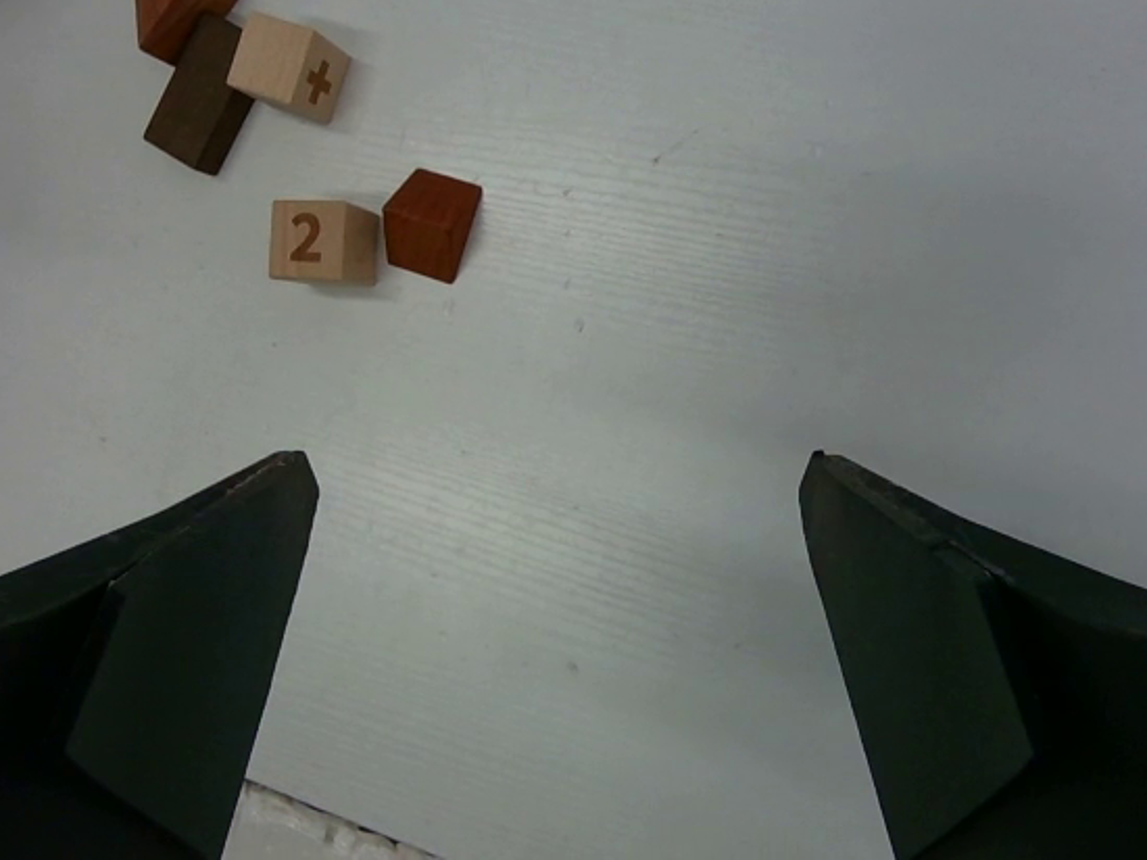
[request] Suppose two copies of the numbered cube at (324, 239) slid sideways at the same speed in opposite directions. Which way, left or right, is the one that exits the photo last going?
[reply] Right.
[request] Which half of the frame is the better place to drop a tool that must not touch the dark brown block at (199, 117), right or left?
[reply] Right.
[request] Moving the numbered cube at (324, 239) which way, left or right, would make it less off-centre in the picture?
[reply] Right.
